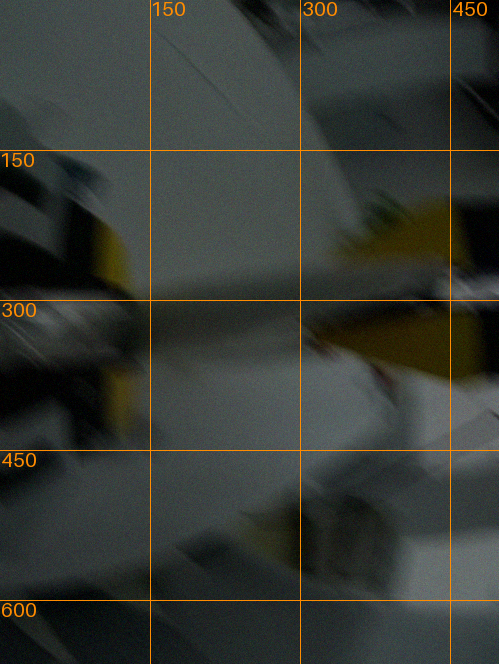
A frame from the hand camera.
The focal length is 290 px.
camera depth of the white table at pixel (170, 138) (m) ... 0.24
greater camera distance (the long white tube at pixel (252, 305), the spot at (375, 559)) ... spot at (375, 559)
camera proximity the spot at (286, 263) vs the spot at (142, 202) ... spot at (142, 202)
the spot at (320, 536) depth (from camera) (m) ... 1.99
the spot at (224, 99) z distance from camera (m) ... 0.34
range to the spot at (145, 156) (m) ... 0.22
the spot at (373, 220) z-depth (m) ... 0.90
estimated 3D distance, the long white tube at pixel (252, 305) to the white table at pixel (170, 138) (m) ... 0.27
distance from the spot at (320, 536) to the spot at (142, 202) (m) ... 2.67
